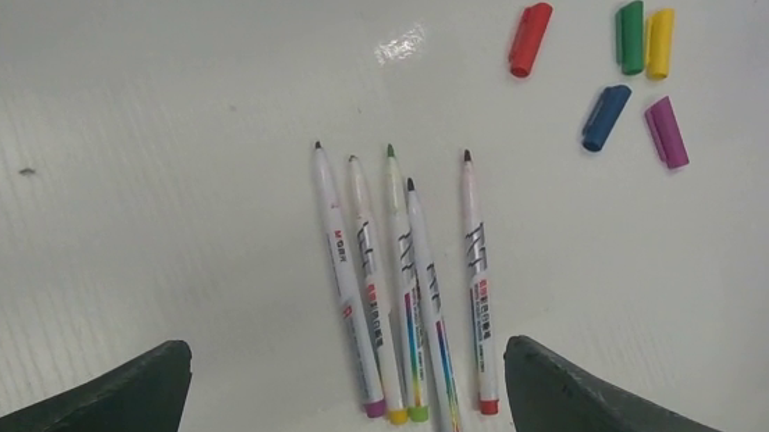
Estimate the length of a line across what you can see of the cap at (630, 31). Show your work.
True size ≈ 4.2 cm
Edge pixels: (630, 3), (630, 74)
Size in pixels = 74 − 3 = 71 px
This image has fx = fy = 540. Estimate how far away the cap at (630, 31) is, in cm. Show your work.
Depth = focal length × true size ÷ size in pixels = 540 × 4.2 ÷ 71 = 31.9 cm
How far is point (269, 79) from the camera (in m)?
0.254
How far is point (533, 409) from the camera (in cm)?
12.4
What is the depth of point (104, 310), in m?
0.227
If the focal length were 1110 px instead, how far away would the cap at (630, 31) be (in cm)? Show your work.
Depth = focal length × true size ÷ size in pixels = 1110 × 4.2 ÷ 71 = 65.7 cm
